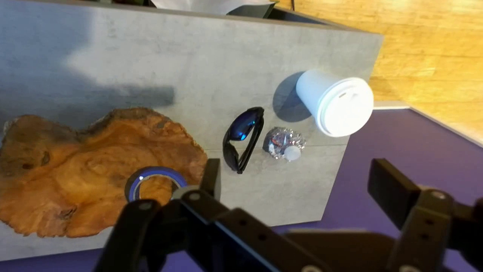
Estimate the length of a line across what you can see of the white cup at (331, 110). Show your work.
True size ≈ 8.6 cm
Opposite edges: (327, 135), (338, 77)
Size in the image = √((338 - 327)² + (135 - 77)²) = 59 px
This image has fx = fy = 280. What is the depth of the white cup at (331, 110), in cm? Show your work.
Distance = focal length × true size / size in the image = 280 × 8.6 / 59 = 40.8 cm
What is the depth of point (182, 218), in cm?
11.1
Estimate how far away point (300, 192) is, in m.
0.61
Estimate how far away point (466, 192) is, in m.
0.91
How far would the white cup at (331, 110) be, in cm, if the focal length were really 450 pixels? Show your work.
Distance = focal length × true size / size in the image = 450 × 8.6 / 59 = 65.6 cm
